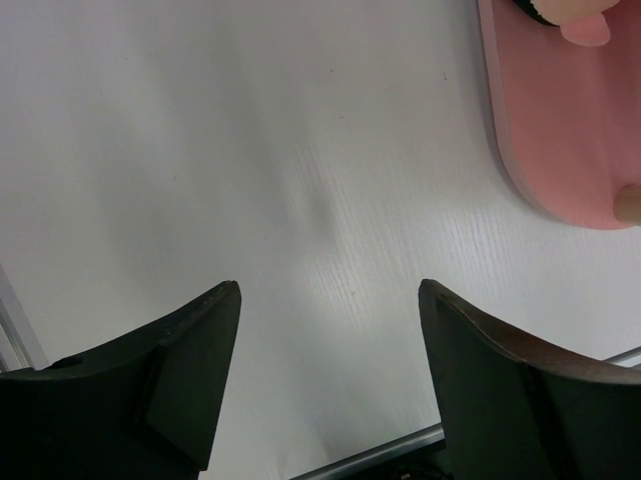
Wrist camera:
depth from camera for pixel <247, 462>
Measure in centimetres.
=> It's roughly 31.8 centimetres from the lens.
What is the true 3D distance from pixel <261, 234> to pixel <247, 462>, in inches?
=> It comes to 7.4 inches.
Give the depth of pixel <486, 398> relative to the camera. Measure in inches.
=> About 3.3 inches from the camera.
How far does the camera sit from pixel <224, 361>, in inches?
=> 5.1 inches or so.
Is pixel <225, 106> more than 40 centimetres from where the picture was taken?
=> No.
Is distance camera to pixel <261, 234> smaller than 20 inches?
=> Yes.
